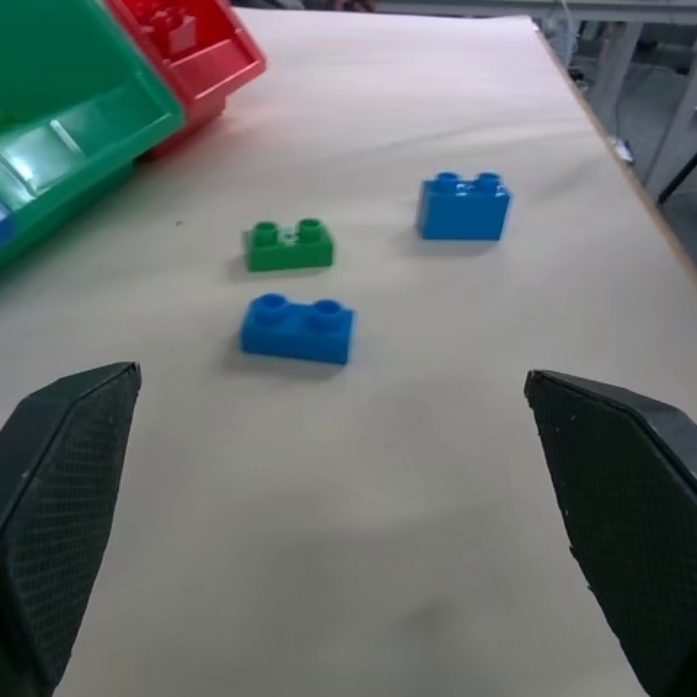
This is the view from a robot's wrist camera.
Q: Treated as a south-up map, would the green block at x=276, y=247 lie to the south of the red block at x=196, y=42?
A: no
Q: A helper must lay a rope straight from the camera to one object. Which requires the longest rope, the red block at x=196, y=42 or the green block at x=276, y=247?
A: the red block
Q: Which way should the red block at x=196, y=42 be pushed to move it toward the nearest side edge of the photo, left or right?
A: left
